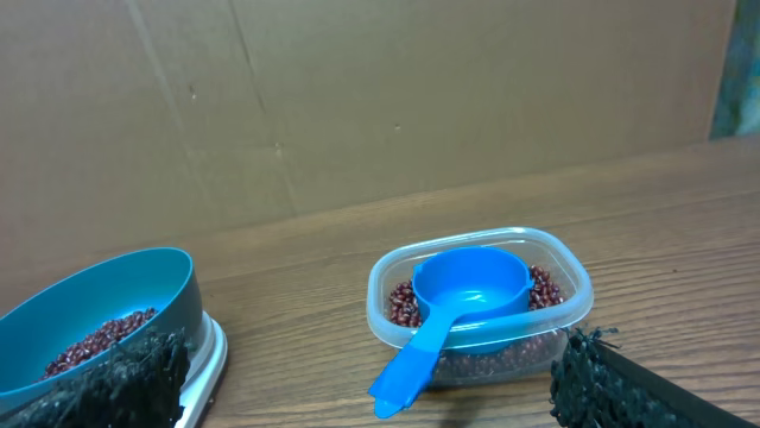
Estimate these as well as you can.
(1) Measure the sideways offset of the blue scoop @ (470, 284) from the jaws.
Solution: 0.080 metres right.
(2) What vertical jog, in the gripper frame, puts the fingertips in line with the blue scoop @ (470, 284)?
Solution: 0.125 metres down.
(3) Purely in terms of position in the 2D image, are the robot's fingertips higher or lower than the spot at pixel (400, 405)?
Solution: Higher.
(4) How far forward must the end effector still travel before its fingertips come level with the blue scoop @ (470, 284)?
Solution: 0.207 metres.
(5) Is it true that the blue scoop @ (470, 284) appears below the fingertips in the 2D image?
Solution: No.
